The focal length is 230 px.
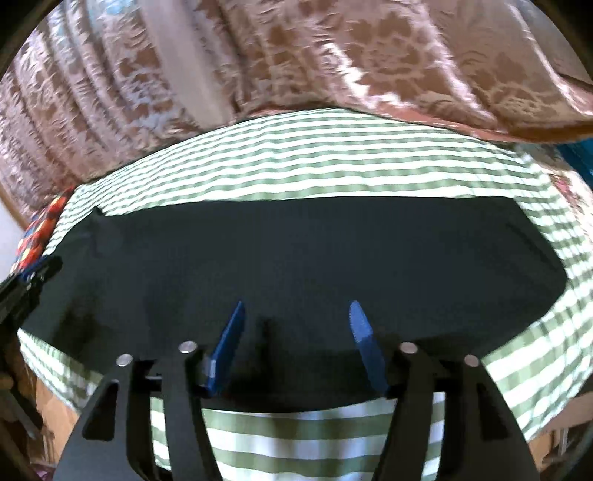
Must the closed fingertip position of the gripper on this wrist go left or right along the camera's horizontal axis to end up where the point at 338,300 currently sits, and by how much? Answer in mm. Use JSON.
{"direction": "right", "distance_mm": 28}

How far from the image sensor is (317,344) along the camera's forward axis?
136 millimetres

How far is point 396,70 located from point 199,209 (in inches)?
15.28

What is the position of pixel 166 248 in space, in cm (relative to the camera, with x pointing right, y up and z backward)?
(-12.8, 0.0, -20.0)

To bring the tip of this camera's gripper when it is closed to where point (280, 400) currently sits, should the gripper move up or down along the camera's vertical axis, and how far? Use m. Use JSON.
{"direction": "down", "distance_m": 0.060}

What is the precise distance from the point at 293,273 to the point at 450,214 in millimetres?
146

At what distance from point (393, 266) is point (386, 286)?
16 mm

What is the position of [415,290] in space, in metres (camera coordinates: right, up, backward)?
(0.083, -0.029, -0.142)

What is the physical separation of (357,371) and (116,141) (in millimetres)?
706

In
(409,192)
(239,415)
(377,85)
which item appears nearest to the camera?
(239,415)

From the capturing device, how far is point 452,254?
14.9 cm

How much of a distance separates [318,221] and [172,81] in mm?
459

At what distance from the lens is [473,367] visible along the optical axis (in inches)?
2.14

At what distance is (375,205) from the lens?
18.6 cm

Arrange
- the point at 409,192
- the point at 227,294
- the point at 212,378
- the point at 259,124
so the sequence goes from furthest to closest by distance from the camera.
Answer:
the point at 259,124, the point at 409,192, the point at 227,294, the point at 212,378

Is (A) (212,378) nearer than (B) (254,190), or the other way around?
(A) (212,378)

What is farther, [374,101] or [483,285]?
[374,101]

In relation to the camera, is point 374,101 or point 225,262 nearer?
point 225,262

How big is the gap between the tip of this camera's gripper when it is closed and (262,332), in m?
0.04

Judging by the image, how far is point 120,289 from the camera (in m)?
0.19

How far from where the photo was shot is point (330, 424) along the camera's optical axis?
0.11 metres

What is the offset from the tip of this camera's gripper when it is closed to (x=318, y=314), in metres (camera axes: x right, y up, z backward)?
(0.014, -0.008, -0.018)

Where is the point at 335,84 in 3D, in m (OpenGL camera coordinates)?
(0.076, 0.311, -0.347)

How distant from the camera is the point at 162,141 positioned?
0.47 meters

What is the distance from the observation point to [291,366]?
0.13 m

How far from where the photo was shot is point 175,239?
0.665ft

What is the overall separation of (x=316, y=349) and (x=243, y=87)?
1.634 ft
